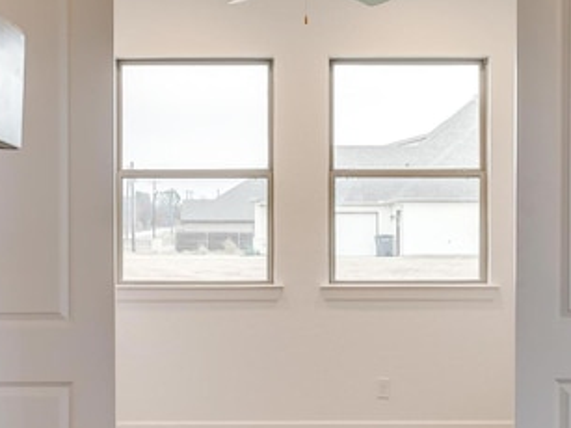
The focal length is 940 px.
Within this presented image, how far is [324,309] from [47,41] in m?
3.10

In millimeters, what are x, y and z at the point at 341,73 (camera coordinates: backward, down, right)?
(-5689, -842, 337)

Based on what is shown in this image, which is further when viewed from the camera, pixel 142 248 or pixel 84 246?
pixel 142 248

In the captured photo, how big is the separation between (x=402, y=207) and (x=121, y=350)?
1.90m

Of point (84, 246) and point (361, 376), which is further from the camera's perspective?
point (361, 376)

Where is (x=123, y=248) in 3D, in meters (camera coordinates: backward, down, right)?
(-5.73, 0.21, -0.99)

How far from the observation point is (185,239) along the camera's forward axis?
5.75 m

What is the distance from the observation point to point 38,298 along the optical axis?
2737 millimetres

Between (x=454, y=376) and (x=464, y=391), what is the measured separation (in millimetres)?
105

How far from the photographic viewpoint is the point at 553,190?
2756mm

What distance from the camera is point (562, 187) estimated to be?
276cm

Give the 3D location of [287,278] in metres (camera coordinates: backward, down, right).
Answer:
(-5.55, 0.38, 0.01)

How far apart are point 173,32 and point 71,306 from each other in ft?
10.5

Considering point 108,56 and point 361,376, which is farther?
point 361,376

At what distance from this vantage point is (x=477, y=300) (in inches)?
218

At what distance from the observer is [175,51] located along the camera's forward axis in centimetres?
564

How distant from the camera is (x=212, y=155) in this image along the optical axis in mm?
5736

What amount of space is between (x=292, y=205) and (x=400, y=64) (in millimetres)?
1083

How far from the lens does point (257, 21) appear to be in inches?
221

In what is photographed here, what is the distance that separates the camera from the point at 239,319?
5.54 metres

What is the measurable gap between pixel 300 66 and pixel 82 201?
9.95 feet
